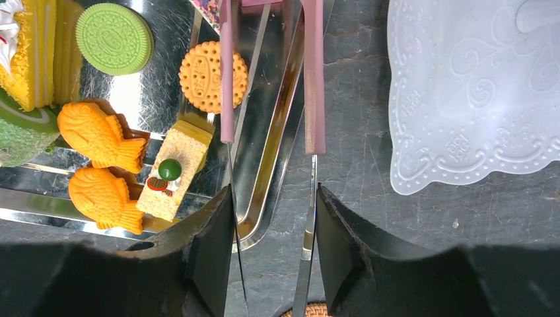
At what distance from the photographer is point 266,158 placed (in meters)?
0.231

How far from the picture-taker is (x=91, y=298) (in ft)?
0.129

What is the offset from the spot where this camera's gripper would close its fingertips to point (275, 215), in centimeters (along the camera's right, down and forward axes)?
(-0.1, 3.3, 10.2)

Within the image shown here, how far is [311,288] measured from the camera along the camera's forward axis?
28.1cm

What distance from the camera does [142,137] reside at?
0.709 feet

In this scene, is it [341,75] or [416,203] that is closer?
[341,75]

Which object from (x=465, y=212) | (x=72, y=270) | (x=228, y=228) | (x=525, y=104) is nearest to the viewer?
(x=72, y=270)

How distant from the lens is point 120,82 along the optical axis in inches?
7.95

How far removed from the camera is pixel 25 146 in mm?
176

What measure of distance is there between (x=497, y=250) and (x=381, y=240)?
1.84 inches

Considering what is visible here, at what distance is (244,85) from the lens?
0.202 m

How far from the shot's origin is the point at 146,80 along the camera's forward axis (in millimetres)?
204

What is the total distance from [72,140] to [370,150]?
8.80 inches

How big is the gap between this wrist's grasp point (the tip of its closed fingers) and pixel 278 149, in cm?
8.2

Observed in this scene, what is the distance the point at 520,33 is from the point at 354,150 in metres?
0.155

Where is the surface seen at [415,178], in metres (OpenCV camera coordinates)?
(0.112, 0.016, 0.232)

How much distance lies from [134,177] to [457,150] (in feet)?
0.875

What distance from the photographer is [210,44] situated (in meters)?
0.191

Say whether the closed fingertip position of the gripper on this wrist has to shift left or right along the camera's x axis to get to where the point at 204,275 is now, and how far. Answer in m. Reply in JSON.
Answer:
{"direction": "left", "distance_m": 0.020}

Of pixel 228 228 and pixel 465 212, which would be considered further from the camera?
pixel 465 212

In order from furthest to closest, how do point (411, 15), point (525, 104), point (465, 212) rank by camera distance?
point (465, 212) > point (525, 104) > point (411, 15)

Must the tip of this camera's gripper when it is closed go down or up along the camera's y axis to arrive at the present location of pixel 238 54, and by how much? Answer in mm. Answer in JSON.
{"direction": "up", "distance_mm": 89}

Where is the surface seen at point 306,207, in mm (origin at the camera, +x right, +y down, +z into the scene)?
(24, 42, 252)

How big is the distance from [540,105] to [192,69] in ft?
0.938

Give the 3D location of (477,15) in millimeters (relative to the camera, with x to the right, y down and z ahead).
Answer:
(149, -108, 212)

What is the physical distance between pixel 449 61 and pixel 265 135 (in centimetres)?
15.4

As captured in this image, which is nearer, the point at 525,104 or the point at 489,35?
the point at 489,35
